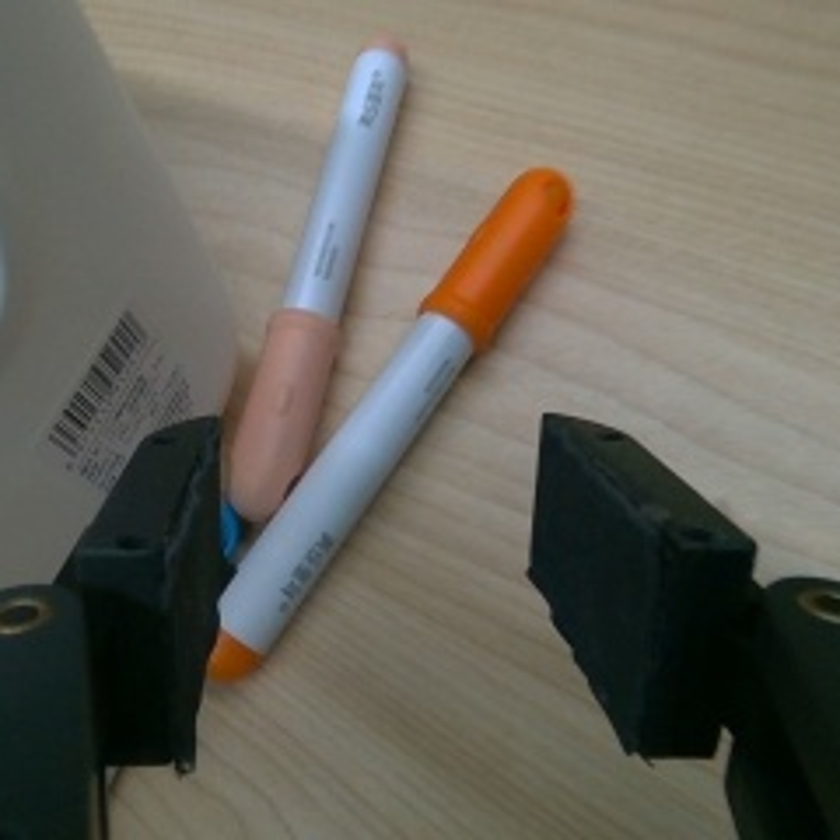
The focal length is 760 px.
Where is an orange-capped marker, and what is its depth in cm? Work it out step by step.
Position in the image: (470, 302)
Edges: (358, 404), (406, 439)
Size in the image = √((406 − 358)² + (439 − 404)²) = 59 px
True size ≈ 1.3 cm
Distance = focal length × true size / size in the image = 760 × 1.3 / 59 = 16.7 cm
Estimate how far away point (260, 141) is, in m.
0.217
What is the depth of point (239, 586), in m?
0.154
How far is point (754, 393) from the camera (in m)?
0.160
